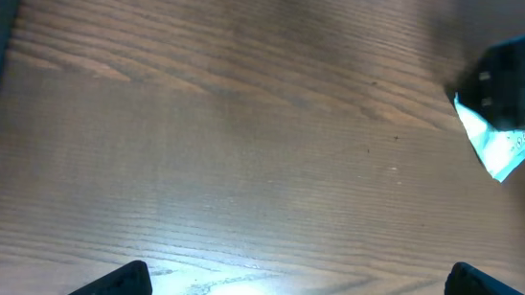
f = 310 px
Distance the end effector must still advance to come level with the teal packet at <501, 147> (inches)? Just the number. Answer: 11.2
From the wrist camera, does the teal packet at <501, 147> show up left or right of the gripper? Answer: right
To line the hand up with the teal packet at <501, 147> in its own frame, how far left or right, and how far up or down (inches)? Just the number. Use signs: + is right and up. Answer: [9.9, -2.8]
